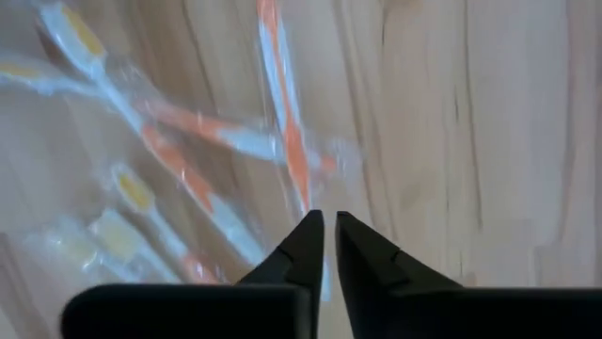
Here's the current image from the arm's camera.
- What is the depth value of the spot at [165, 147] in centimetres?
- about 17.8 cm
- Determine the distance from the spot at [165, 147] to the spot at [37, 262]. Give it in centimetres.
- about 11.1 cm
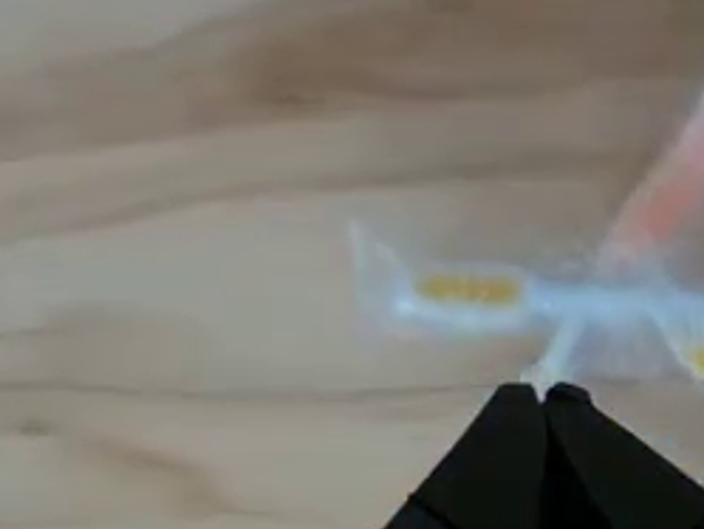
- What is the depth value of the spot at [278, 490] in centimetres?
- about 27.6 cm
- Determine the distance from the spot at [648, 357] to the spot at [431, 437]. Give it in centimetres.
- about 6.4 cm
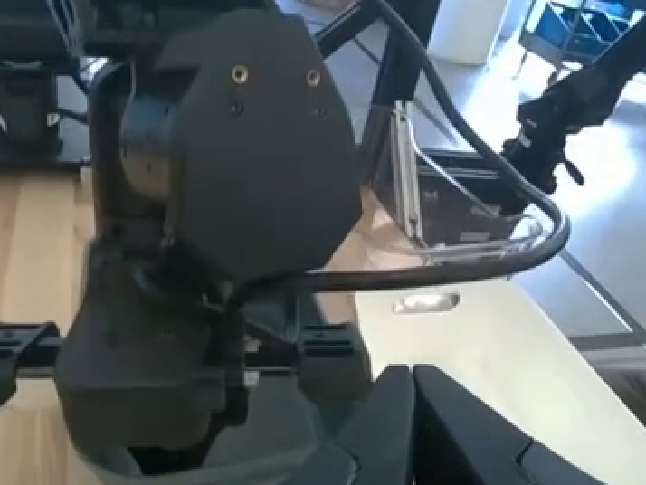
- What is the depth value of the spot at [585, 283] in centimetres?
- about 229.5 cm
- Determine the distance from the spot at [391, 435] to the spot at [484, 85]. Give it in centimetres.
- about 411.2 cm
